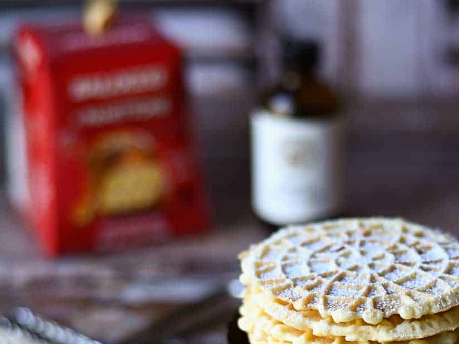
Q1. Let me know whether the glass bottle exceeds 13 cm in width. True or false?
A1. false

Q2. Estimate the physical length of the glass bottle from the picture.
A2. 12.9 cm

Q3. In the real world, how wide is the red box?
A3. 12.5 cm

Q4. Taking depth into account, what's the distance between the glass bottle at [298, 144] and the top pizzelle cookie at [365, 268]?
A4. 29.5 cm

